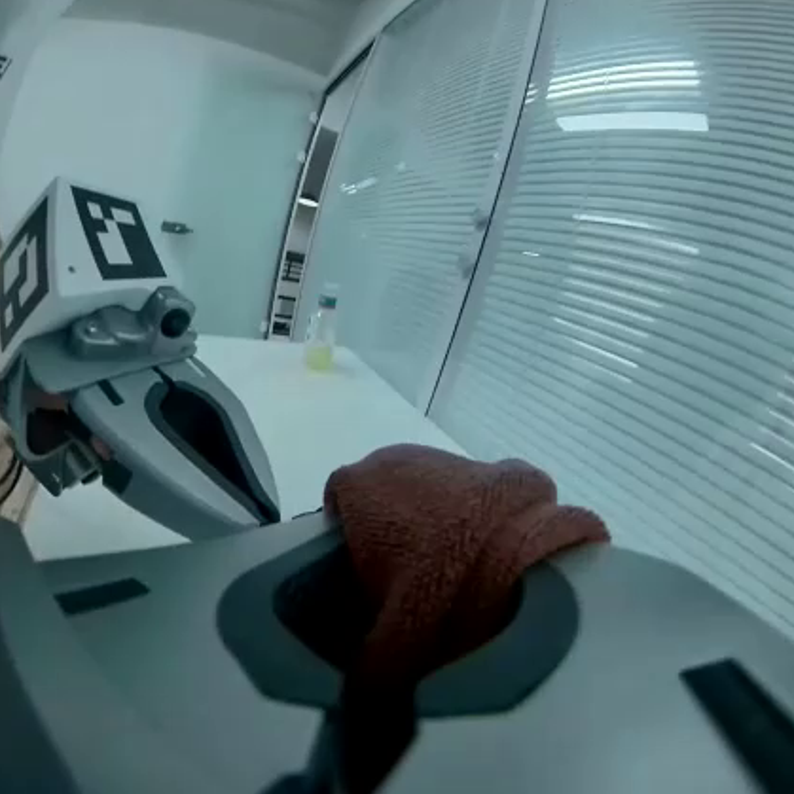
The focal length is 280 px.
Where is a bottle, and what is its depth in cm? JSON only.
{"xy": [323, 326], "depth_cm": 59.5}
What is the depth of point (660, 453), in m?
0.278
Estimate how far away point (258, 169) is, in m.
1.456
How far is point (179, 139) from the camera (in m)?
1.145
